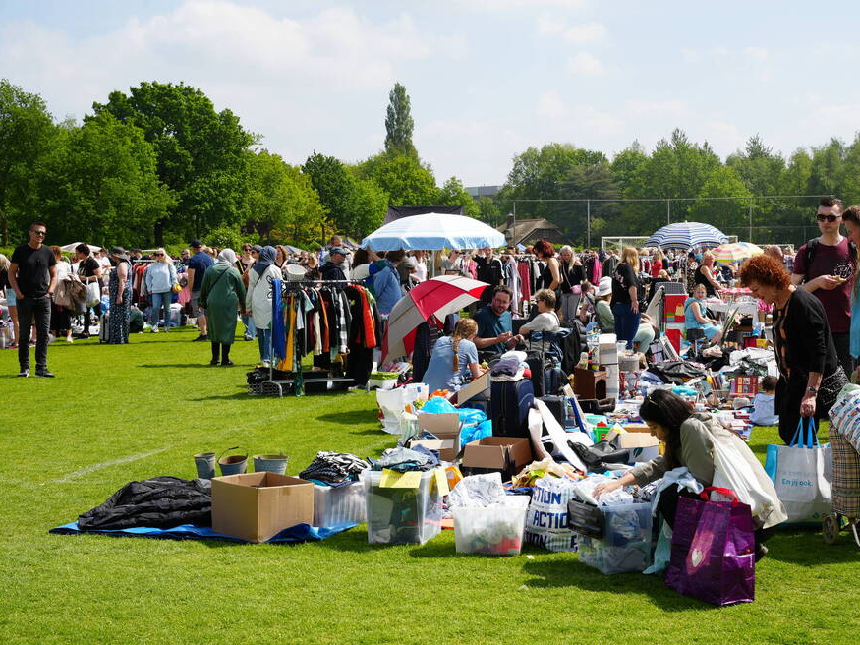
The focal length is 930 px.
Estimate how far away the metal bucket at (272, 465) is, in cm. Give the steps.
Opposite edges: (252, 464), (288, 464)
Real size ≈ 22.8 cm
Apparent size = 288 − 252 = 36 px
Depth = focal length × real size / apparent size = 930 × 22.8 / 36 = 589.0 cm
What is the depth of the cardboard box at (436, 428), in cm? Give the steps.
Opposite edges: (417, 425), (461, 426)
Real size ≈ 33.2 cm
Apparent size = √((461 − 417)² + (426 − 425)²) = 44 px
Depth = focal length × real size / apparent size = 930 × 33.2 / 44 = 701.7 cm
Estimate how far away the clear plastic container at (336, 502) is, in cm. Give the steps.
Opposite edges: (314, 504), (366, 504)
Real size ≈ 31.5 cm
Apparent size = 366 − 314 = 52 px
Depth = focal length × real size / apparent size = 930 × 31.5 / 52 = 563.4 cm
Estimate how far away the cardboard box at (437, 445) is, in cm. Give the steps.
Opposite edges: (412, 444), (458, 446)
Real size ≈ 34.7 cm
Apparent size = √((458 − 412)² + (446 − 444)²) = 46 px
Depth = focal length × real size / apparent size = 930 × 34.7 / 46 = 701.5 cm
